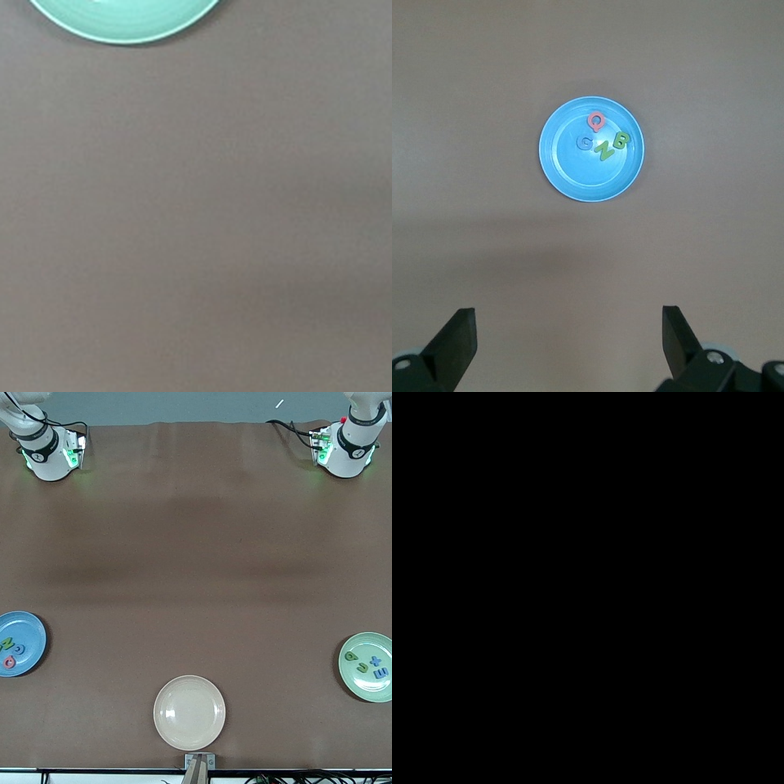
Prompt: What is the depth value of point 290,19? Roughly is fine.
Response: Roughly 61 centimeters.

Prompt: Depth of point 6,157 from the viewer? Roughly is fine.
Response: Roughly 61 centimeters.

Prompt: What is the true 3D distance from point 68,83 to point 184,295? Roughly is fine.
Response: Roughly 21 centimeters.

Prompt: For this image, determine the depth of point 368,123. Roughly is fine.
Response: Roughly 62 centimeters.

